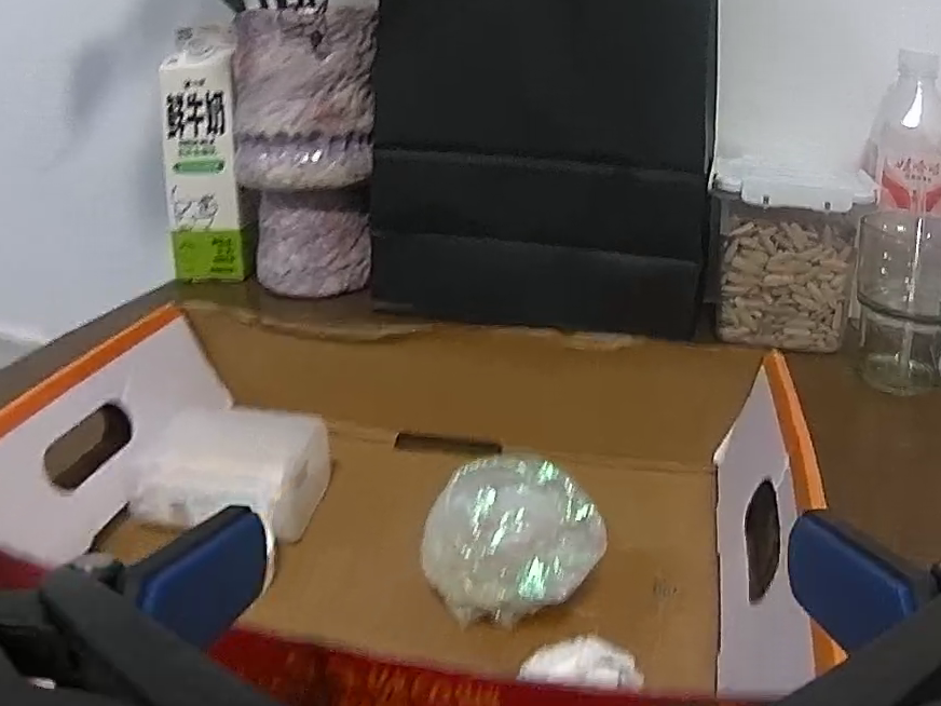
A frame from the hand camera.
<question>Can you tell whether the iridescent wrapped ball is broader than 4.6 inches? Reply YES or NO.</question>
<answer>NO</answer>
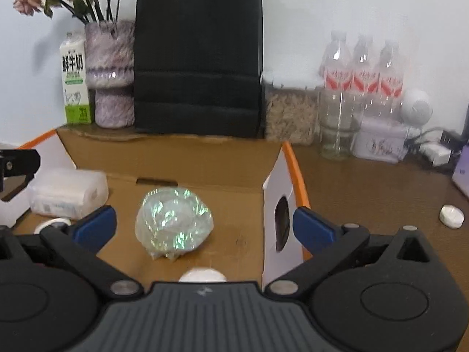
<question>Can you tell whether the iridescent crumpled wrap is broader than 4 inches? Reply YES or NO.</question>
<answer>NO</answer>
